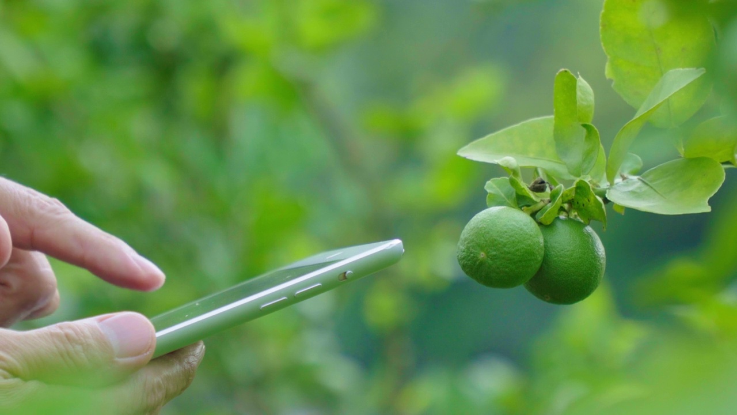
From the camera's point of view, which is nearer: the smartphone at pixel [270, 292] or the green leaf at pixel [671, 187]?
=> green leaf
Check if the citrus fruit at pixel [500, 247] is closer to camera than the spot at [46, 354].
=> yes
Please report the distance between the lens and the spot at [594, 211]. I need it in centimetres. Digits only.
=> 46.9
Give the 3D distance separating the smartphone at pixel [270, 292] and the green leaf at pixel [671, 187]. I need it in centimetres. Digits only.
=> 21.5
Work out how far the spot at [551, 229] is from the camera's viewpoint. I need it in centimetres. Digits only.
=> 47.9
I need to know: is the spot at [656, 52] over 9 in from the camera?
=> yes
